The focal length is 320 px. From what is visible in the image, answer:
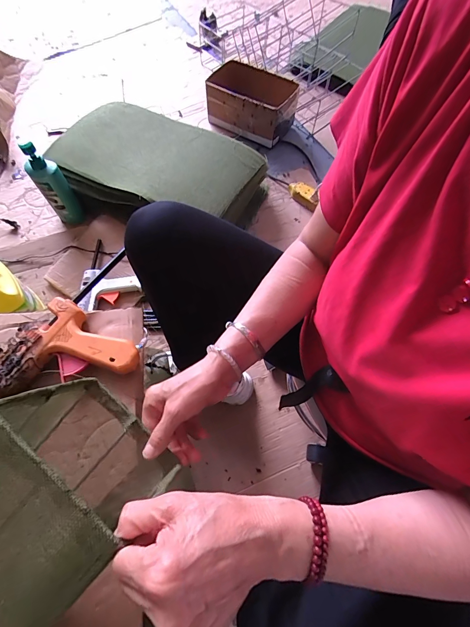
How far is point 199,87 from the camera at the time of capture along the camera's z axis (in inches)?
51.14

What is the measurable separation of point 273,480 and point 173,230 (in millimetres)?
589

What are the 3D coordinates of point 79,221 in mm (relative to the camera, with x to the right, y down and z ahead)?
(-475, -283, 979)

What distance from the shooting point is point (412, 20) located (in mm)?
207

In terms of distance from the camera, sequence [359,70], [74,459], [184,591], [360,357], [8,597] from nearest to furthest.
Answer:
[184,591]
[8,597]
[360,357]
[74,459]
[359,70]

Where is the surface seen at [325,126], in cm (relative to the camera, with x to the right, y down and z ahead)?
(33.6, -69.4, 118.7)

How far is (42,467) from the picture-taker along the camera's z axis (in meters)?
0.219

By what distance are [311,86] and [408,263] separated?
1.246 metres

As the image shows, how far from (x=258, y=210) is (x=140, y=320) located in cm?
66.5

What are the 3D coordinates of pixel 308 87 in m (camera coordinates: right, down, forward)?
(0.271, -0.839, 1.184)

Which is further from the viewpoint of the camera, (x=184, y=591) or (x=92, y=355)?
(x=92, y=355)

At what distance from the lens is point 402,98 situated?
219 mm

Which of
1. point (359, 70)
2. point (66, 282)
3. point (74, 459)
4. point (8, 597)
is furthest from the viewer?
point (359, 70)

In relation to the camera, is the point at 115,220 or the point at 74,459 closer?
the point at 74,459

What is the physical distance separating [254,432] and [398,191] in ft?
2.109

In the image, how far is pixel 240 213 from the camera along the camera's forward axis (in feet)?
2.967

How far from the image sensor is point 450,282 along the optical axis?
0.749ft

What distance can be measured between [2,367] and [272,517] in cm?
39.5

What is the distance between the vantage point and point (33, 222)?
0.979 metres

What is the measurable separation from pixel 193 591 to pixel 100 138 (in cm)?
108.8

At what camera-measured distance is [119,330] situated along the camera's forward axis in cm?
49.2

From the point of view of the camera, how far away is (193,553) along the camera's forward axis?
19.5cm

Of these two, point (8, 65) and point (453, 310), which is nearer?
point (453, 310)
